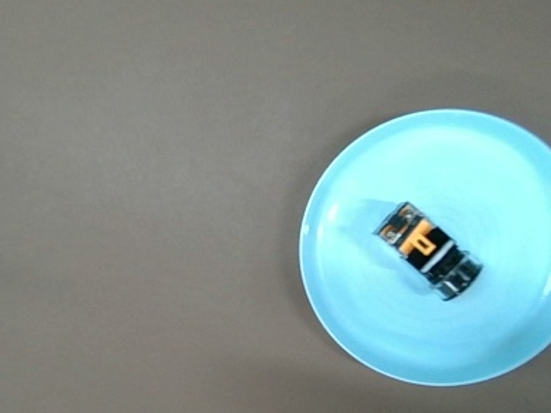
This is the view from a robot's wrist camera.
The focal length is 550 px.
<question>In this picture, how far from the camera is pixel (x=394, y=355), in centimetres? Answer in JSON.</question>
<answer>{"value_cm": 39.0}</answer>
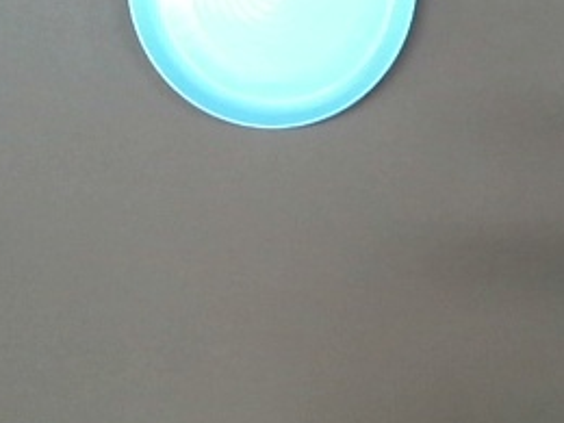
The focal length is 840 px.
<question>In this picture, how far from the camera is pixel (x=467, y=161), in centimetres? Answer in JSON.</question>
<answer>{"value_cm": 55.6}</answer>
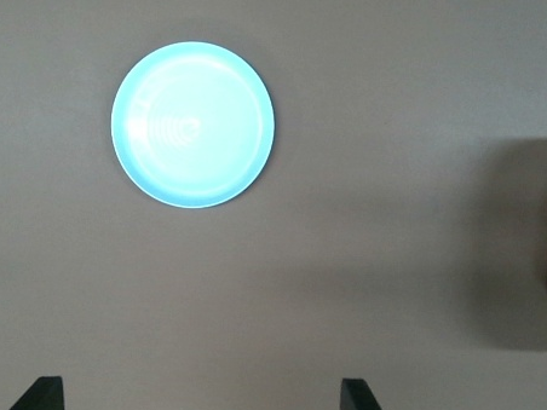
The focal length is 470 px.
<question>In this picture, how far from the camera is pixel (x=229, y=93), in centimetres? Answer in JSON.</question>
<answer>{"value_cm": 53.8}</answer>
